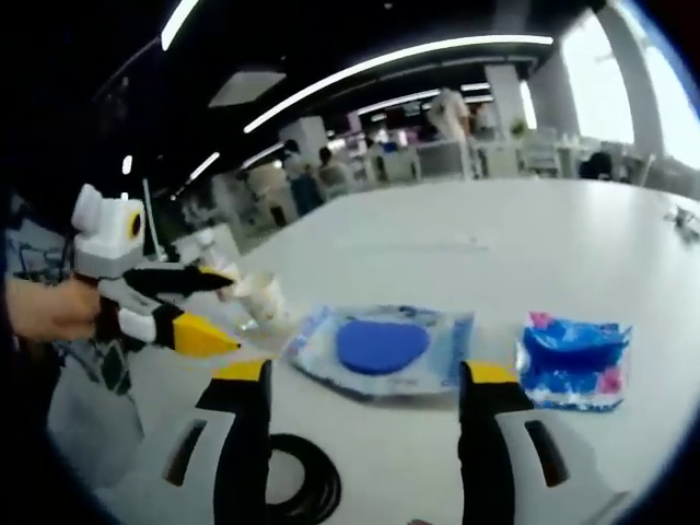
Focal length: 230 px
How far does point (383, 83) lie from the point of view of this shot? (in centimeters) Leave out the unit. 381.8
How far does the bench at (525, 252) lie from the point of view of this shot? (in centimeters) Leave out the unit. 32.8
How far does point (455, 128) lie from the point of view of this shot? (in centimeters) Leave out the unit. 200.2
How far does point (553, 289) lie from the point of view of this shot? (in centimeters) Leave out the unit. 23.4
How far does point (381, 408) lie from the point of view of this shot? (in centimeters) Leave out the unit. 18.4
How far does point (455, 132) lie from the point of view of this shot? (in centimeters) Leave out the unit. 202.3
